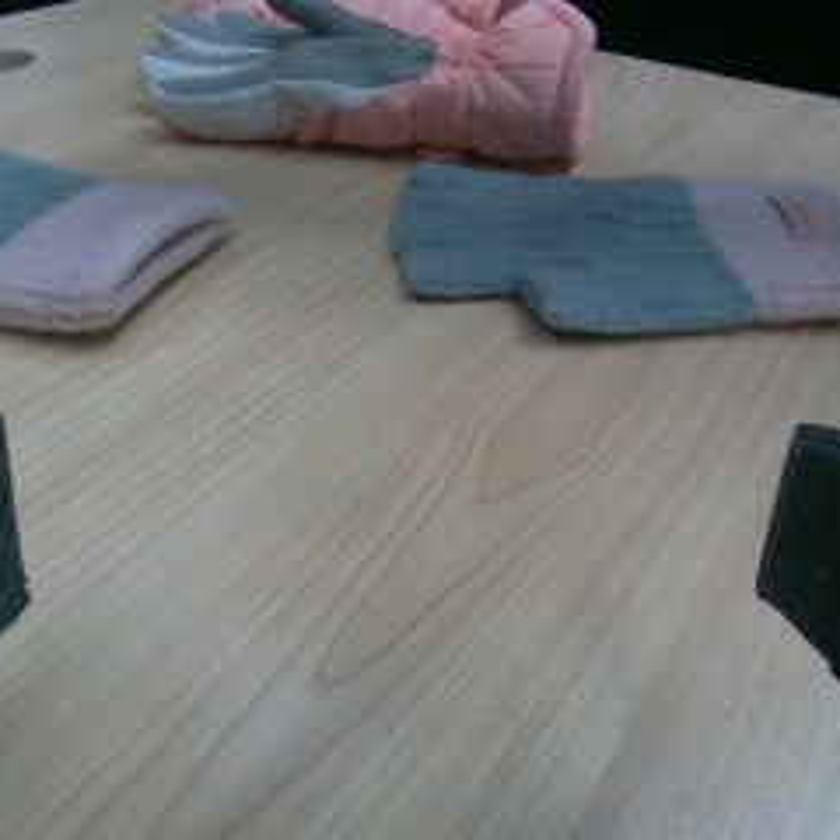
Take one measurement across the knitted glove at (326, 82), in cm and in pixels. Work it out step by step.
Real size ≈ 18.4 cm
Edges: (145, 82), (586, 82)
Apparent size = 586 - 145 = 441 px
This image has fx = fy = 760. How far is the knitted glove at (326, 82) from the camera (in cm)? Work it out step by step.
Distance from the camera = focal length × real size / apparent size = 760 × 18.4 / 441 = 31.7 cm
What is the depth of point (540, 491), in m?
0.17
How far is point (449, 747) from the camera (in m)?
0.13
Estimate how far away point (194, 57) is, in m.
0.35
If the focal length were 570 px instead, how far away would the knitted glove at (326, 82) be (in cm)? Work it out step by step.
Distance from the camera = focal length × real size / apparent size = 570 × 18.4 / 441 = 23.8 cm
